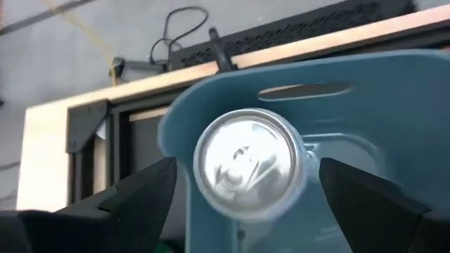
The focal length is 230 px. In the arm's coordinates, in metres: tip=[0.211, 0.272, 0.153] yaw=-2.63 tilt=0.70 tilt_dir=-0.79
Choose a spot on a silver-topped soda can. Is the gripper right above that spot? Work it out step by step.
Silver-topped soda can: at (240, 143)
Spot straight below the gripper: (250, 170)
Error right in the picture ~ -0.006 m
Error up in the picture ~ 0.016 m
Picture right, in the arm's axes = (cos(yaw), sin(yaw)) = (cos(-2.63), sin(-2.63)) = (-0.872, -0.490)
Picture up, in the arm's axes = (-sin(yaw), cos(yaw)) = (0.490, -0.872)
Move = error right * picture right + error up * picture up = -0.006 * (-0.872, -0.490) + 0.016 * (0.490, -0.872) = (0.013, -0.011) m
Target = tip + move = (0.211, 0.272) + (0.013, -0.011) = (0.224, 0.261) m
Length of the move = sqrt(0.013**2 + (-0.011)**2) = 0.017 m
Lined up (within 0.02 m)? 0.017 < 0.02, so yes
